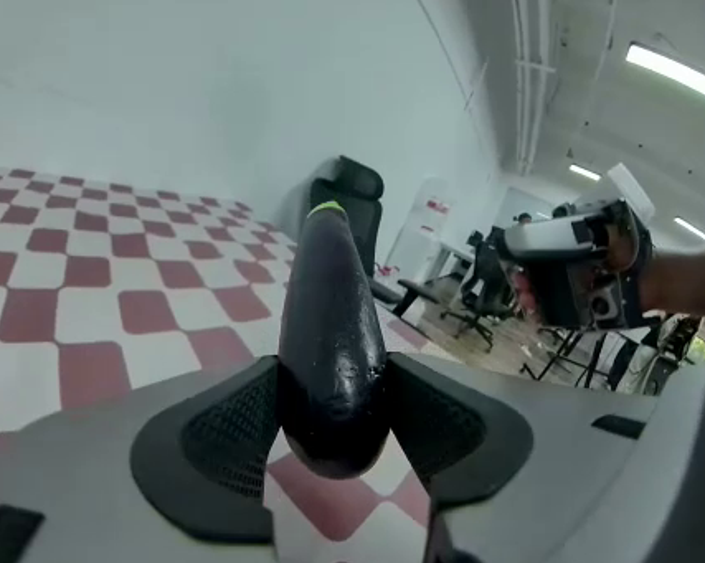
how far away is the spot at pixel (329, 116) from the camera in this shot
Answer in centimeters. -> 85.0
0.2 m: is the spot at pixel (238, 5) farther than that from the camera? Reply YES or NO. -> YES
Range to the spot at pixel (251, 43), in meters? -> 0.492
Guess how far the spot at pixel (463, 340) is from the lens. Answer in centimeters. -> 231.9
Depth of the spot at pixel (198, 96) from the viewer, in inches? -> 19.7
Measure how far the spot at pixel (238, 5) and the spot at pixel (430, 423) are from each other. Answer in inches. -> 36.7
